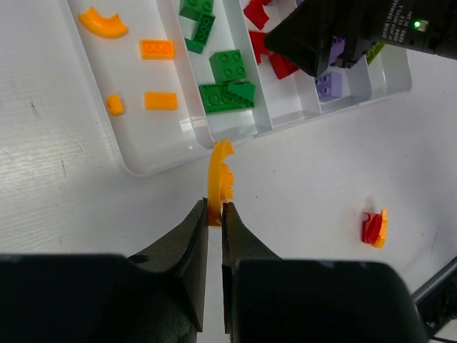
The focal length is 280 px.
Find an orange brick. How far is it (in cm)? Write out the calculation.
Pixel: (153, 49)
Edge pixels: (140, 49), (173, 49)
Span in pixels = 173 - 140 = 33 px
True span ~ 3.4 cm
Distance = focal length * true span / span in pixels = 280 * 3.4 / 33 = 28.8 cm
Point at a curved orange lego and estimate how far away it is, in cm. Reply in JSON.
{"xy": [107, 28], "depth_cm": 26.3}
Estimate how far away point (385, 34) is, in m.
0.220
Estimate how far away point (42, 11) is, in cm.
24.7
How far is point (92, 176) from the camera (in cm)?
26.7
